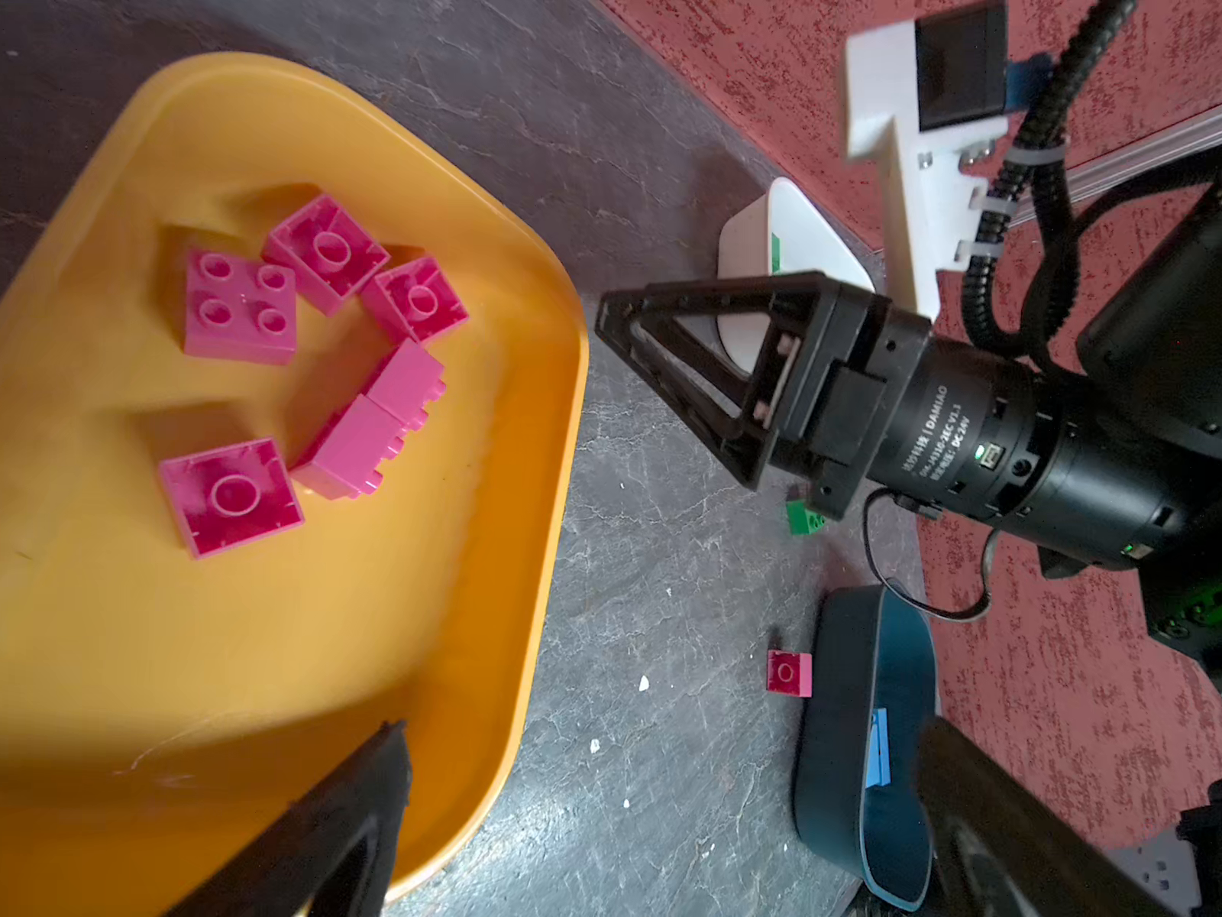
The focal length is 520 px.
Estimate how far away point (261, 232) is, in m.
0.212
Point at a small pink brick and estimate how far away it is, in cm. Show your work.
Pixel: (319, 243)
Opposite edges: (296, 280), (354, 220)
Apparent size = sqrt((354 - 296)**2 + (280 - 220)**2) = 83 px
Physical size ~ 3.6 cm
Depth = focal length * physical size / apparent size = 520 * 3.6 / 83 = 22.6 cm
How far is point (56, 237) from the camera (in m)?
0.128
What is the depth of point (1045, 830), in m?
0.067
